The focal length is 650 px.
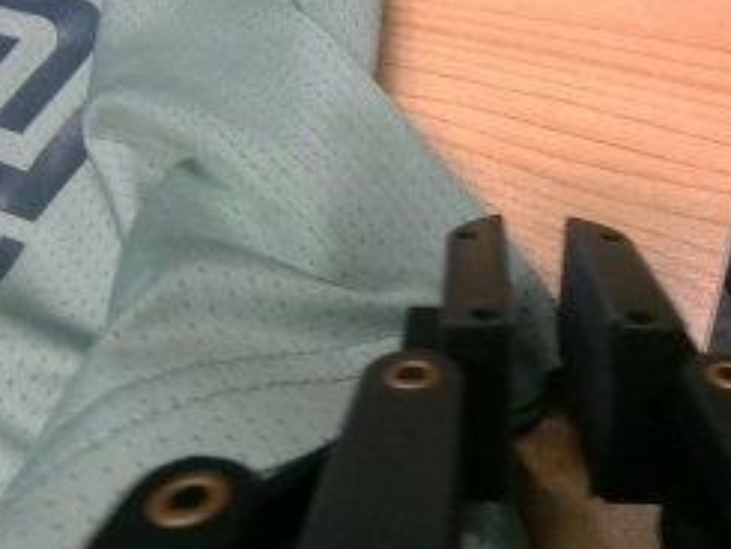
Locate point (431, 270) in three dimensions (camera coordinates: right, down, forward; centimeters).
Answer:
(1.0, -0.1, 10.1)

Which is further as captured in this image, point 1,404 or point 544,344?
point 1,404

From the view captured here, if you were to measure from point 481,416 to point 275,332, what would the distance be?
35 mm

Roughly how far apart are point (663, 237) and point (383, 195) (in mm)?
53

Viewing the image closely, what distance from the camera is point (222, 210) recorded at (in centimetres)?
11.1

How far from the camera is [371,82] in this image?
4.67 inches

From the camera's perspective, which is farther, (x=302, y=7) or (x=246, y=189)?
(x=302, y=7)

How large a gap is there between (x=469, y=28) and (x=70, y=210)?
0.09 meters

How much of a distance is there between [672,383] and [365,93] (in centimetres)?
7.5

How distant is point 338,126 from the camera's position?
0.373 feet

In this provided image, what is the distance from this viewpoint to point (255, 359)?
0.10 m

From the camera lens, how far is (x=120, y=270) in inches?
4.23

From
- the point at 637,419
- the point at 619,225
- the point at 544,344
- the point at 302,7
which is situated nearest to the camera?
the point at 637,419

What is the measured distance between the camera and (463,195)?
0.352 feet

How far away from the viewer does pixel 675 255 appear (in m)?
0.11

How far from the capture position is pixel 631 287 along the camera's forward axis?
0.08 metres

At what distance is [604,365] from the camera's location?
7.3 centimetres

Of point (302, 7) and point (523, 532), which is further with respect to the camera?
point (302, 7)

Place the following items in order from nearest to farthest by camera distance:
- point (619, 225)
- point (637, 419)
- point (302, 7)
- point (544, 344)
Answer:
point (637, 419) < point (544, 344) < point (619, 225) < point (302, 7)

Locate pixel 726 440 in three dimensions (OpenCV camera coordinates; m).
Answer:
(0.033, 0.015, 0.056)

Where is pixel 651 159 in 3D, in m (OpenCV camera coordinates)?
(0.057, -0.023, 0.121)

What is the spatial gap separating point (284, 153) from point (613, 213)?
6.1 cm

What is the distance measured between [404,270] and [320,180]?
0.069 feet
